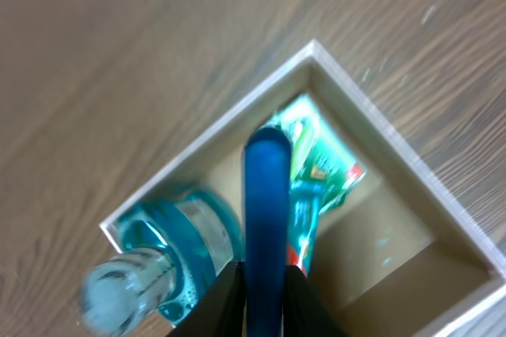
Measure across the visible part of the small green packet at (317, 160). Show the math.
Real size ≈ 9.2 cm
Edges: (280, 112), (345, 196)
Size in pixels = sqrt((345 - 280)^2 + (196 - 112)^2) = 106 px
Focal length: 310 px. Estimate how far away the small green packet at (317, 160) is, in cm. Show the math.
Depth = focal length * real size / size in pixels = 310 * 9.2 / 106 = 26.9 cm
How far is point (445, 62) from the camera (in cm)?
27.3
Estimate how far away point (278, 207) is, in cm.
7.1
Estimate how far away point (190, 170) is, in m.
0.24
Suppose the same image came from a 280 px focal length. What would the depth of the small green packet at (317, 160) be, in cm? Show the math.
Depth = focal length * real size / size in pixels = 280 * 9.2 / 106 = 24.3 cm
